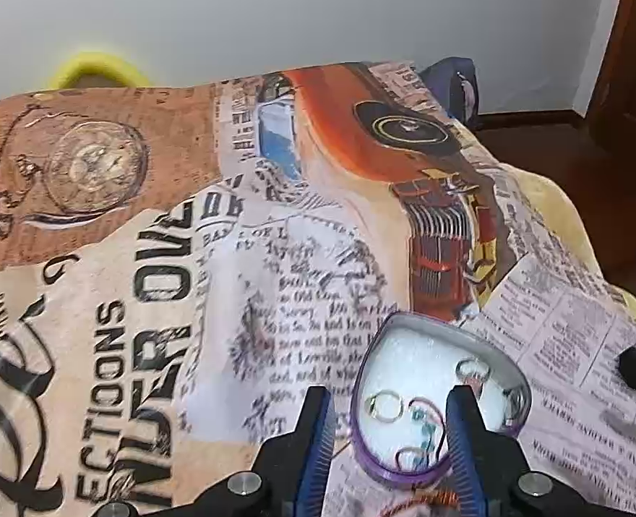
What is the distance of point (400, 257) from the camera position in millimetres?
319

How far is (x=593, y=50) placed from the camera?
64.47 inches

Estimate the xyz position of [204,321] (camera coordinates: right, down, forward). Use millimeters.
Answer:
(-71, 38, 268)

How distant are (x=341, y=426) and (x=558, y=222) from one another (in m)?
0.385

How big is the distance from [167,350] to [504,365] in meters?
0.205

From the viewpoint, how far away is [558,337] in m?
0.275

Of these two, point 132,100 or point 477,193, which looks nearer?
point 477,193

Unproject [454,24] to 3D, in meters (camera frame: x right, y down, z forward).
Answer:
(0.458, -0.862, 1.404)

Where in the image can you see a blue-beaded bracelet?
[424, 426]

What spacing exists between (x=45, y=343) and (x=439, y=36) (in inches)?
61.75

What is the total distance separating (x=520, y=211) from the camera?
1.347 ft

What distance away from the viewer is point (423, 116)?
635 mm

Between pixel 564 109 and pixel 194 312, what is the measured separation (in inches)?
86.70

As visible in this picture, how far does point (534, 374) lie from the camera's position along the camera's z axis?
25.8 centimetres

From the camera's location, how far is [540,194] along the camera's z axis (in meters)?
0.496

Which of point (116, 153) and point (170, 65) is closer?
point (116, 153)

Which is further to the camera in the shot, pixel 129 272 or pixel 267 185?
pixel 267 185

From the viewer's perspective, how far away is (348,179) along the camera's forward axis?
521 millimetres
